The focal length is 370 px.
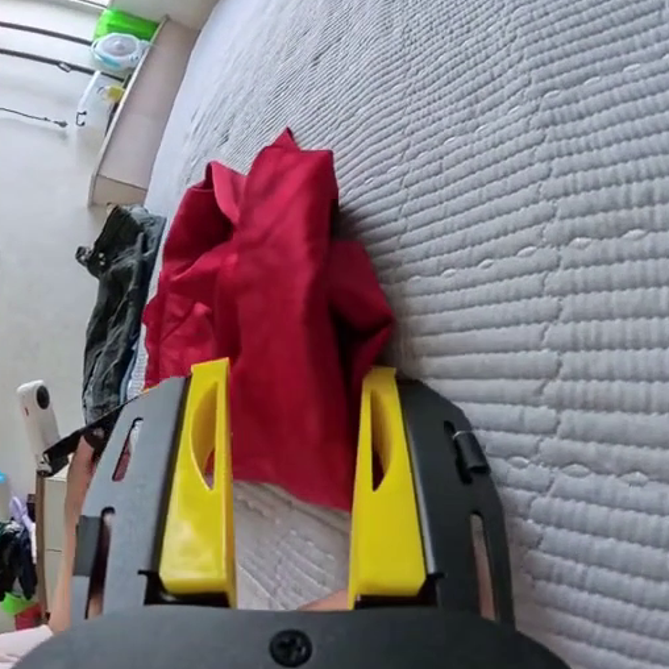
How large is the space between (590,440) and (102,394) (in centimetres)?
90.8

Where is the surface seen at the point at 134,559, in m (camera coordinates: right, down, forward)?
(-0.037, 0.042, 0.055)

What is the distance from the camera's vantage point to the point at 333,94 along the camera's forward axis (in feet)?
0.89

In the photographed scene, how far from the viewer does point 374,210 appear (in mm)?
195

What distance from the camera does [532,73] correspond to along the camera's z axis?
0.13 meters

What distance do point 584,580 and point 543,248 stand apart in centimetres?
10.6

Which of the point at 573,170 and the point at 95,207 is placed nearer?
the point at 573,170

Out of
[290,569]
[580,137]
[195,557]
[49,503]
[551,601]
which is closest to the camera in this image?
[195,557]

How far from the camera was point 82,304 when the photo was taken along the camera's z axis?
151.7cm

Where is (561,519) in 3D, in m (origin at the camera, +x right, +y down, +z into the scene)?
(0.070, 0.054, 0.091)

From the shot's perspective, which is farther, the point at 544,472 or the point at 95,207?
the point at 95,207

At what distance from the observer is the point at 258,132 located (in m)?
0.39

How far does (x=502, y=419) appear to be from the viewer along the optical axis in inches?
4.56

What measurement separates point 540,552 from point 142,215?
1.01m

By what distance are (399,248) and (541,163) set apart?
76 mm

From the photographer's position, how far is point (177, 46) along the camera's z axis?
156.7 cm

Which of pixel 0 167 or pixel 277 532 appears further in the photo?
pixel 0 167

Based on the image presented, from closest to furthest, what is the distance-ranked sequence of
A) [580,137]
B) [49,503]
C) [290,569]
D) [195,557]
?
[195,557] → [580,137] → [290,569] → [49,503]

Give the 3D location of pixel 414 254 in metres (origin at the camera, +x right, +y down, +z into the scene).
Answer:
(0.037, -0.037, 0.166)

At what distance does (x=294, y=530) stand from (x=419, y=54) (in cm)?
29.7

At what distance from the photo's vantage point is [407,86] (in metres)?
0.20

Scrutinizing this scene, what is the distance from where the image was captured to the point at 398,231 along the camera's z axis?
177mm

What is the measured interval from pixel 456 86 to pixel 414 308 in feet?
0.40
